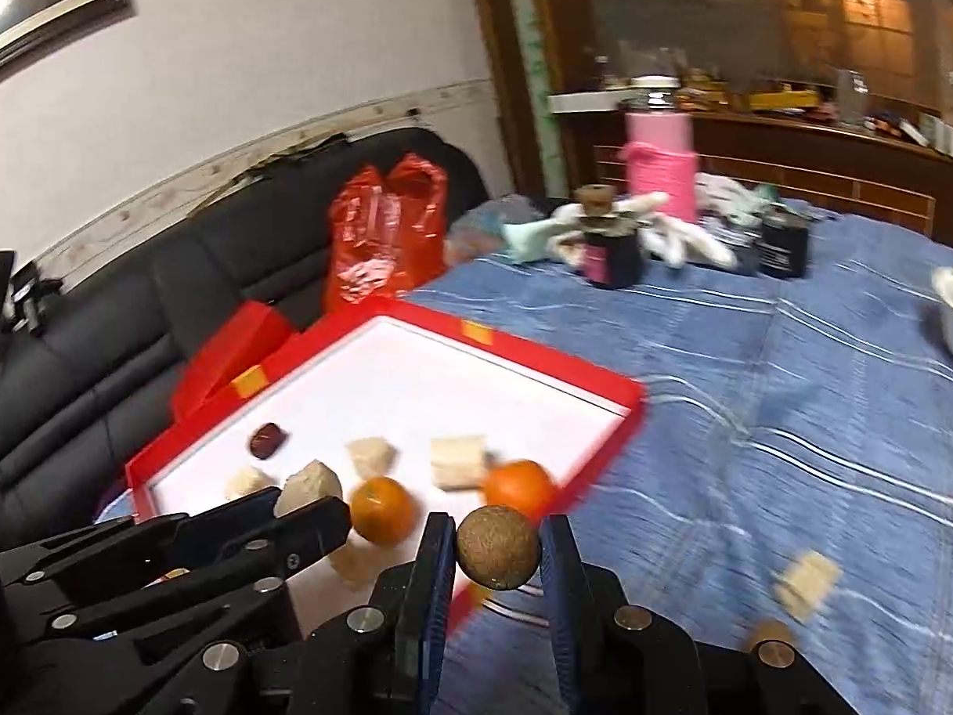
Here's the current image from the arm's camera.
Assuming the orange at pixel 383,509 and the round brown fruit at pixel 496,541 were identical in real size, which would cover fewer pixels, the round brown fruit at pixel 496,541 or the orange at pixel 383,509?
the orange
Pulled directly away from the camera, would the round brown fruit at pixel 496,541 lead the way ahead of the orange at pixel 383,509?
no
